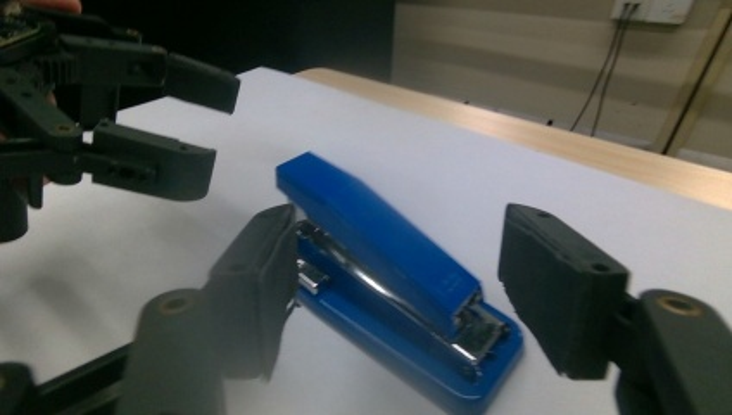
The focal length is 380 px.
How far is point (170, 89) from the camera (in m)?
0.215
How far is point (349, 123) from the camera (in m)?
0.362
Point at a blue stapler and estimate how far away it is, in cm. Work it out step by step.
Location: (387, 289)
Edges: (303, 220), (500, 383)
Apparent span = √((500 − 303)² + (383 − 220)²) = 256 px
True span ≈ 11.7 cm
Distance from the camera = focal length × true span ÷ apparent span = 380 × 11.7 ÷ 256 = 17.4 cm
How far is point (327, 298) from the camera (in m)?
0.179
